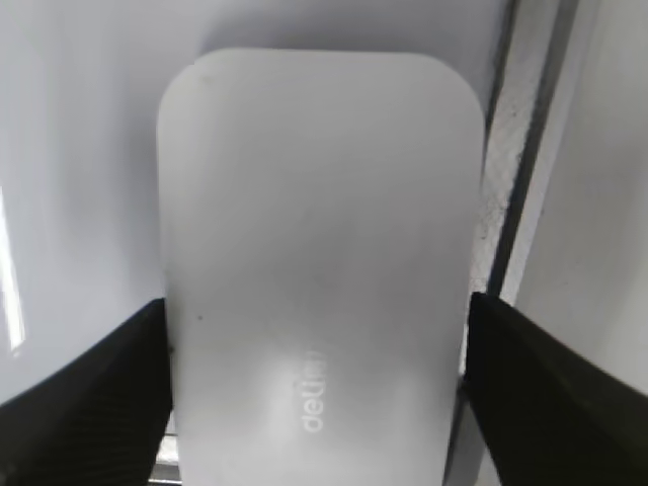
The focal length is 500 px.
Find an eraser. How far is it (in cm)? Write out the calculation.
Pixel: (319, 203)
Endpoints: (165, 267), (469, 267)
Apparent size = 469 - 165 = 304 px
Actual size: about 6.3 cm
Distance from the camera = focal length * actual size / apparent size = 500 * 6.3 / 304 = 10.4 cm
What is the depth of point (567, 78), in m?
0.122
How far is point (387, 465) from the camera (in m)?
0.115
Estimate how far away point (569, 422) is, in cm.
7.5
